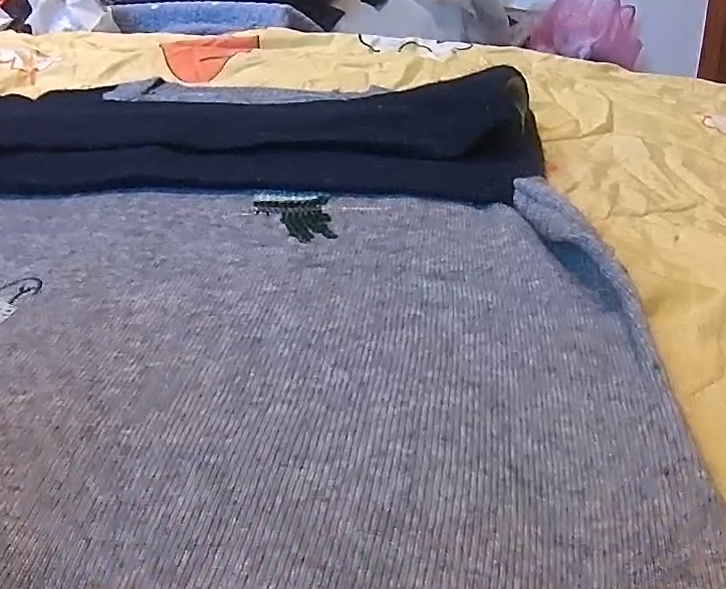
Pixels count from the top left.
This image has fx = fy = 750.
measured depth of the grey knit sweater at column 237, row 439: 19 cm
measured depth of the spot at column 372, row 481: 17 cm
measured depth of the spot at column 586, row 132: 47 cm
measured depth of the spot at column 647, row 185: 39 cm
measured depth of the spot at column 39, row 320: 24 cm
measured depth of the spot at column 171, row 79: 57 cm
